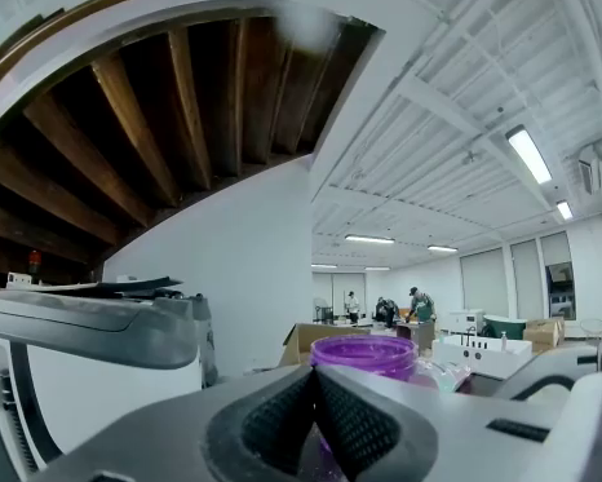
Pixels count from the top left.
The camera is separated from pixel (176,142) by 0.98 metres.
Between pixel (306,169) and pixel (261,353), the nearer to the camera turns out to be pixel (261,353).
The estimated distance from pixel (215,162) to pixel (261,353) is 1.57 metres.
